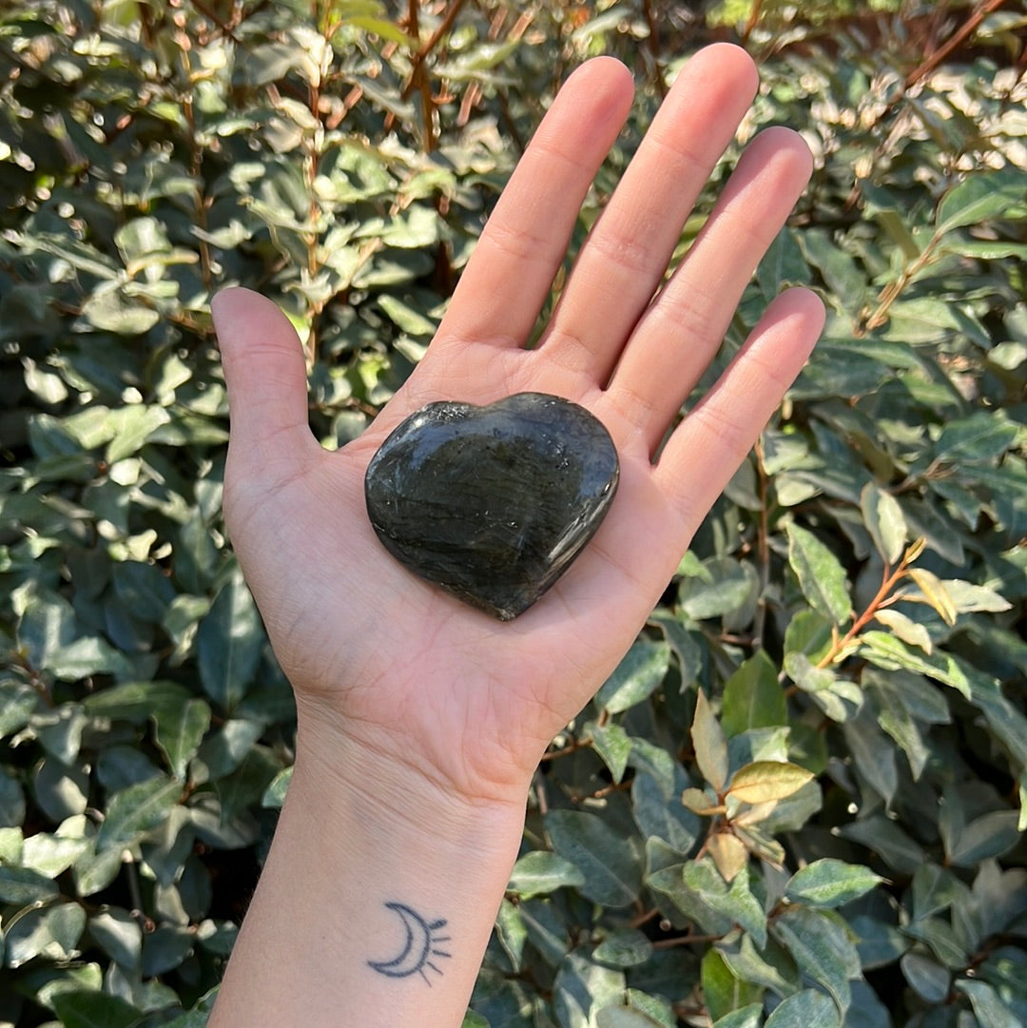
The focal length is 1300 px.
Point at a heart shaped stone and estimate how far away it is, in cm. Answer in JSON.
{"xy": [492, 495], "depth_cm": 31.3}
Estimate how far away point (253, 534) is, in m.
0.299
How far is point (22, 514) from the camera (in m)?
0.315
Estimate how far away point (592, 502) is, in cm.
30.9
